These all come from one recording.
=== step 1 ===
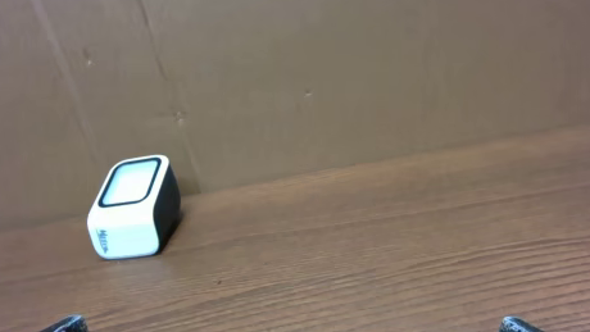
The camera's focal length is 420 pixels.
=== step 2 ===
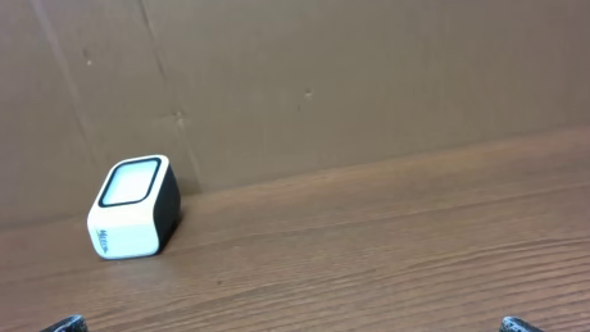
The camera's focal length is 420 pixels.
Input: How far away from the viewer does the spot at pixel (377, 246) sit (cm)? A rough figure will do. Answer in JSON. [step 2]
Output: {"answer_cm": 43}
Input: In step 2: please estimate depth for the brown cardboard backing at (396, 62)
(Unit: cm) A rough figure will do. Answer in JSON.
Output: {"answer_cm": 58}
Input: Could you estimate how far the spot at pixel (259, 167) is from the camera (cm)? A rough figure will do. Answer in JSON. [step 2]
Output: {"answer_cm": 64}
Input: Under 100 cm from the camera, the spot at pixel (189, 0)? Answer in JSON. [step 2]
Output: {"answer": true}
